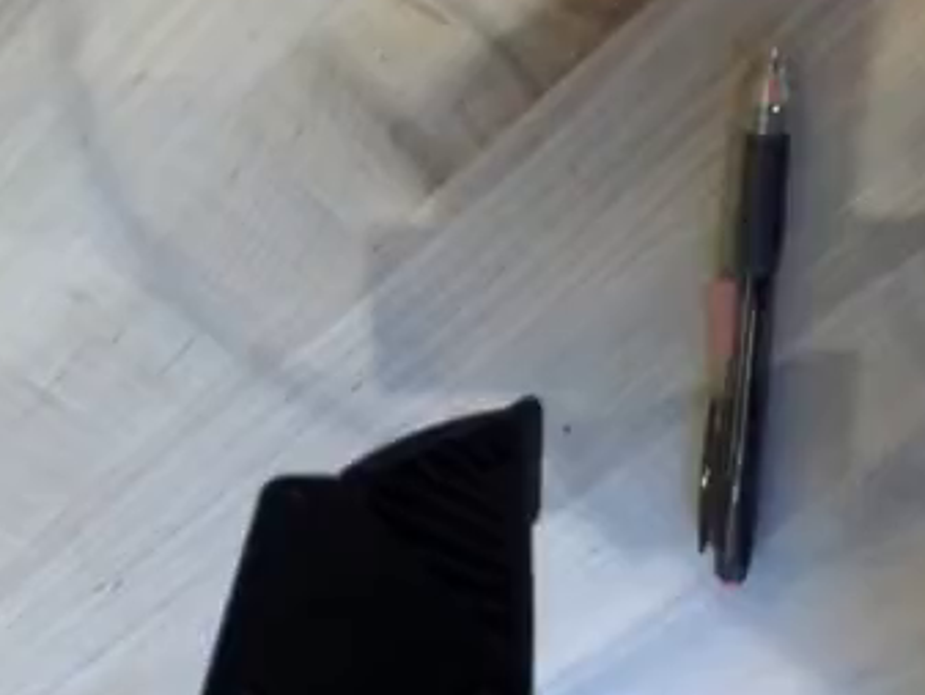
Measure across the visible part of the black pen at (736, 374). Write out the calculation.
True size ≈ 14.0 cm
Edges: (718, 574), (766, 60)
Size in the image = √((766 - 718)² + (574 - 60)²) = 516 px
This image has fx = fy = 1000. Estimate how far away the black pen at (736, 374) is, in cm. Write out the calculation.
Depth = focal length × true size / size in the image = 1000 × 14.0 / 516 = 27.1 cm
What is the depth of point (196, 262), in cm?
25.9
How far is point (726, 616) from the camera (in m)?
0.303
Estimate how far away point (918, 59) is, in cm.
23.7
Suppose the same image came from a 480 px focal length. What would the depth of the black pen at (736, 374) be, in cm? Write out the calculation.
Depth = focal length × true size / size in the image = 480 × 14.0 / 516 = 13.0 cm
